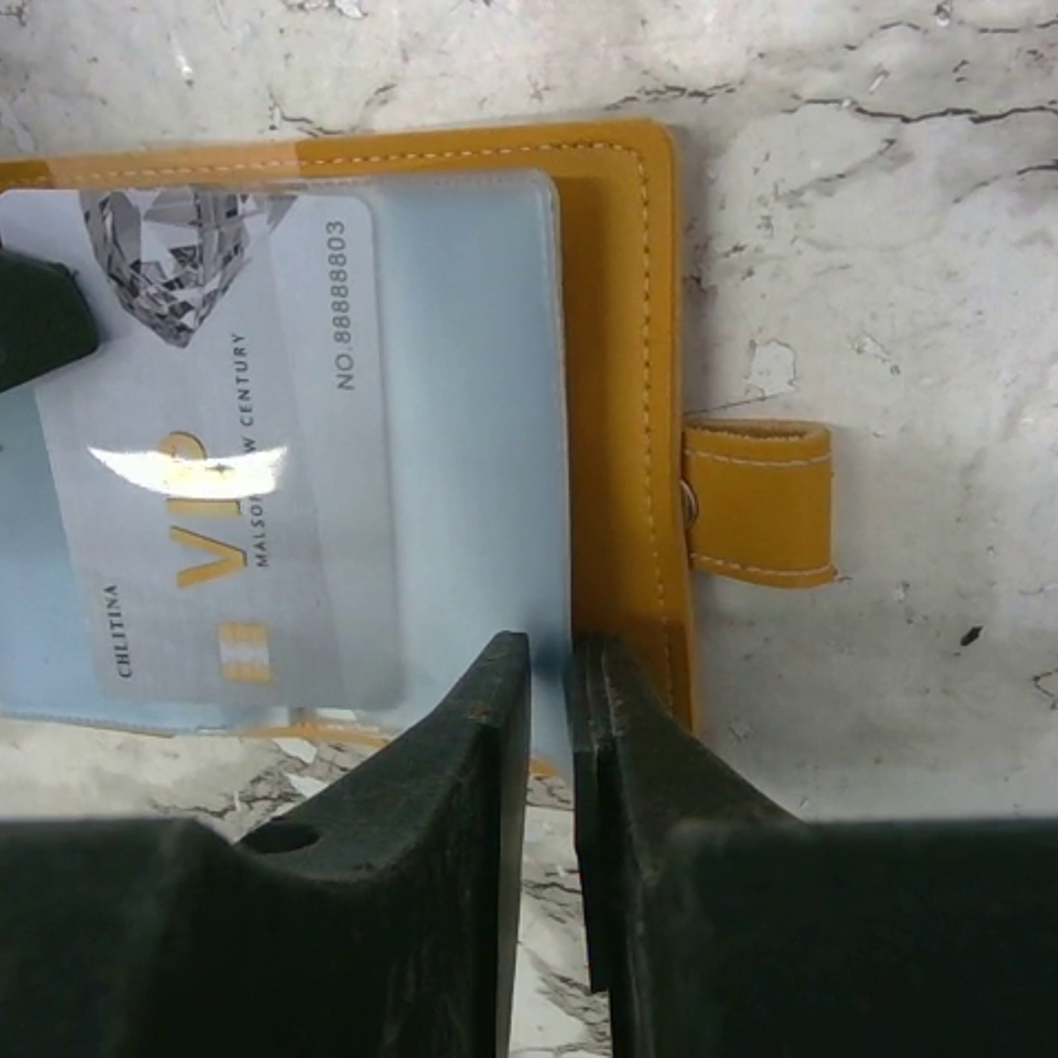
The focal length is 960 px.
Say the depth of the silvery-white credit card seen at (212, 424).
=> About 15.0 centimetres
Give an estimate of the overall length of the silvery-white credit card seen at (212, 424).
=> About 8.6 centimetres
